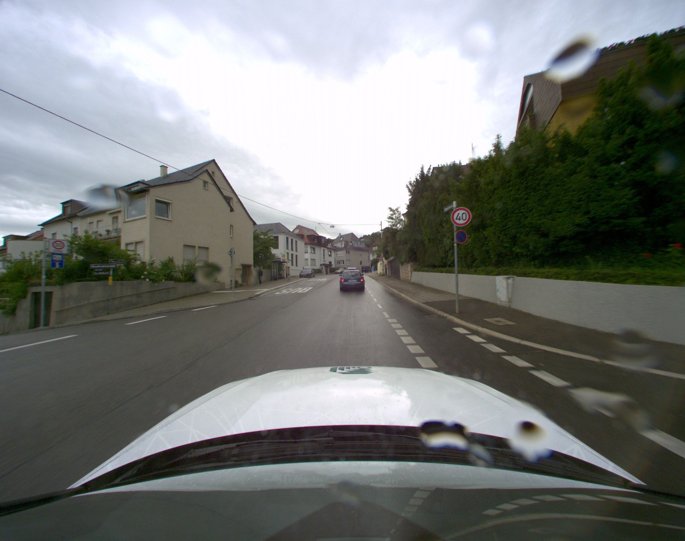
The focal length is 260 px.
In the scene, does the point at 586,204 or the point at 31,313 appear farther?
the point at 31,313

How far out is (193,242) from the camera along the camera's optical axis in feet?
64.7

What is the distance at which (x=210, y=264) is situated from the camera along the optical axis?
21.0 meters

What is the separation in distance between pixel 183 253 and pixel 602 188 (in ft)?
73.8

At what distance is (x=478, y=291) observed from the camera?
414 inches

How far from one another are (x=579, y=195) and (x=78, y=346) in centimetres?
1215

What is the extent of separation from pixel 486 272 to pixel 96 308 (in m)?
18.7

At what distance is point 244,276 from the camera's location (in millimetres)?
28087

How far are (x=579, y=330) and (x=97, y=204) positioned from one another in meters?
36.4

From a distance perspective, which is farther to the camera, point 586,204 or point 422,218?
point 422,218

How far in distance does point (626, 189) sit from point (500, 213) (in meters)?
3.35

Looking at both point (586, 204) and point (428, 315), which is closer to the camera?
point (586, 204)

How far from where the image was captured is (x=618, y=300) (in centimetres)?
552

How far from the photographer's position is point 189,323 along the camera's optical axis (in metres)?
8.00

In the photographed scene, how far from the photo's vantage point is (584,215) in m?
6.29

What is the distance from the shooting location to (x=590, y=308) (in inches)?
231

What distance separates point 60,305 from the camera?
12978 millimetres

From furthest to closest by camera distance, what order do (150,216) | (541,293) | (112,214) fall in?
(112,214) → (150,216) → (541,293)

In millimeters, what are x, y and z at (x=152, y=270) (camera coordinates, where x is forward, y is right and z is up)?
(14906, -11351, -61)

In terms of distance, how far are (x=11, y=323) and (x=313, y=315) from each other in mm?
20665

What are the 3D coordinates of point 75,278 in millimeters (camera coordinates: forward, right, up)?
(13201, -14019, -477)

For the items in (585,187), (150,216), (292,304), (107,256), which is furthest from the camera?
(150,216)

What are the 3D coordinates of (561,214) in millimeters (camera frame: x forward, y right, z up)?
(6759, 5653, 1420)
